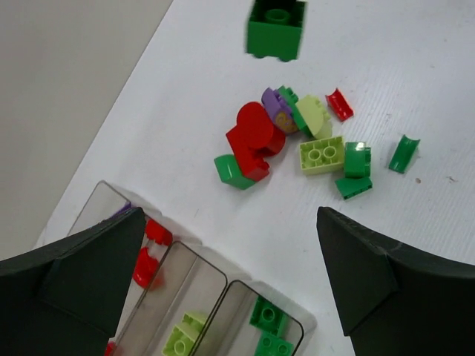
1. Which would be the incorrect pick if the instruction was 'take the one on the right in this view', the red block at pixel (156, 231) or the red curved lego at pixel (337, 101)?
the red block
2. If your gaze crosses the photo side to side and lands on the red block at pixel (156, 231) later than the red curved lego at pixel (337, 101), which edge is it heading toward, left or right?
left
